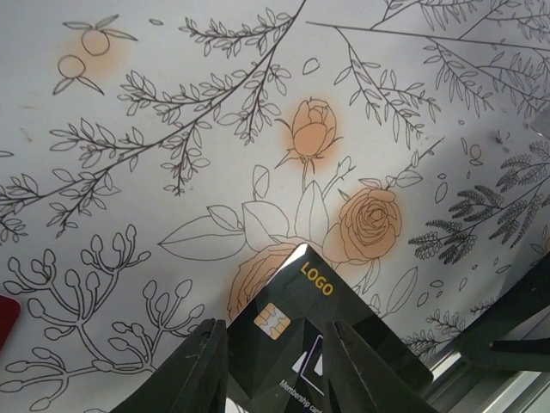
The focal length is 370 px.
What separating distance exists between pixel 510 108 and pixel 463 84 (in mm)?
28

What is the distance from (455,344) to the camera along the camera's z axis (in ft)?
0.518

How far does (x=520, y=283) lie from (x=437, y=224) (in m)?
0.051

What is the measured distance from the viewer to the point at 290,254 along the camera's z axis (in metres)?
0.123

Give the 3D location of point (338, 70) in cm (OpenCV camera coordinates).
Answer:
(2.1, -4.5, 12.3)

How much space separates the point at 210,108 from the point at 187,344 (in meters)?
0.065

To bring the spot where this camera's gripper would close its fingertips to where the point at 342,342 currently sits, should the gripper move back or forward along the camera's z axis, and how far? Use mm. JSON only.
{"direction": "back", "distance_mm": 18}

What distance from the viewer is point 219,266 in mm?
114

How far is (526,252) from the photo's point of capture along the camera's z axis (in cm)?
16.7

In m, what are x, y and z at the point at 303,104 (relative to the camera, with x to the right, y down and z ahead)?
(0.009, -0.033, 0.119)

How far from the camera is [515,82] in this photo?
15.4 centimetres

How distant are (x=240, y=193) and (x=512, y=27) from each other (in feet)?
0.433

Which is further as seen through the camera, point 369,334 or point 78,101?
point 369,334

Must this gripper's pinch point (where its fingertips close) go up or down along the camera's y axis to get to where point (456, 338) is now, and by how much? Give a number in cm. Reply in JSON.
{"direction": "down", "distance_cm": 2.2}

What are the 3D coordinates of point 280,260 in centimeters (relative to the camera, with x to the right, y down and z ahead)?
(0.2, 1.8, 12.2)

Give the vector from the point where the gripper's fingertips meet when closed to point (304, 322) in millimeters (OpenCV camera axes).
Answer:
(10, 5, 32)

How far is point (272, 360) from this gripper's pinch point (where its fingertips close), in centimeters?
3.3

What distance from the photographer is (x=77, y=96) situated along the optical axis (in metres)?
0.095

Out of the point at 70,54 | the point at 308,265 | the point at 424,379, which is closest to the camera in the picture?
the point at 70,54

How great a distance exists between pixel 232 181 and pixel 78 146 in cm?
4.3

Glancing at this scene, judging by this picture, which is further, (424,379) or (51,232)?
(424,379)

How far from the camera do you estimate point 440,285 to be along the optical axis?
14.9 centimetres

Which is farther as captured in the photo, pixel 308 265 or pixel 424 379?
pixel 424 379

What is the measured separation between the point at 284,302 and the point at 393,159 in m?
0.064

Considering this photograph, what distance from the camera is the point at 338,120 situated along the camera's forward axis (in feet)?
0.409

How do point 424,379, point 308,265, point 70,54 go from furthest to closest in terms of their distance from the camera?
point 424,379 > point 308,265 > point 70,54

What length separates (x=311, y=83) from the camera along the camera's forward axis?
4.71 inches
